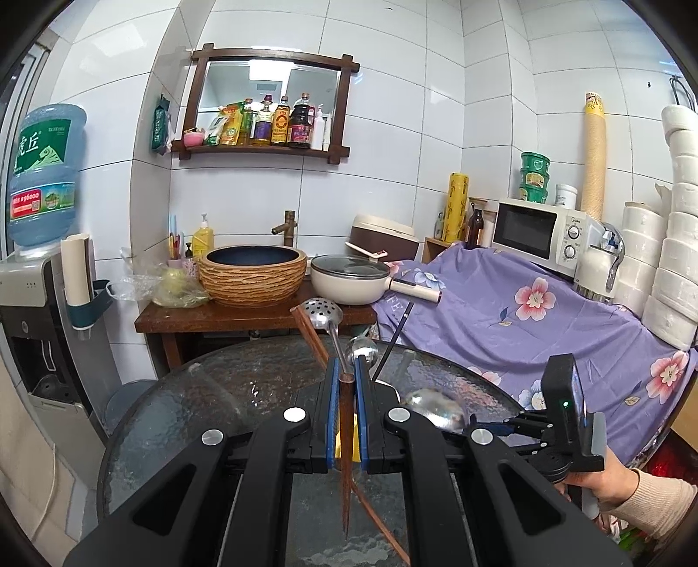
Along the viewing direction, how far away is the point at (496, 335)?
30.6 in
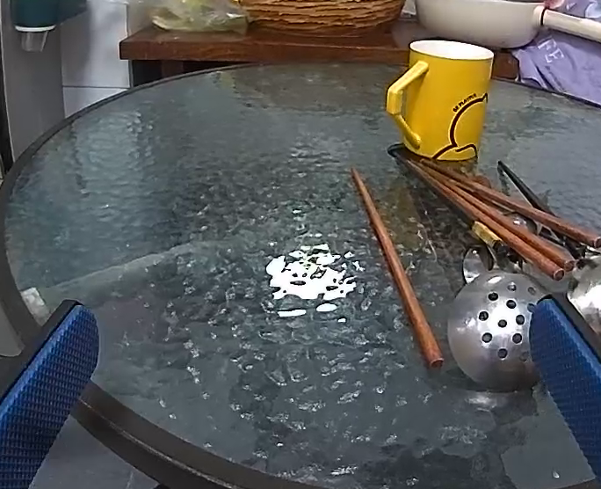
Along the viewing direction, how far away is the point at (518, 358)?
10.0 in
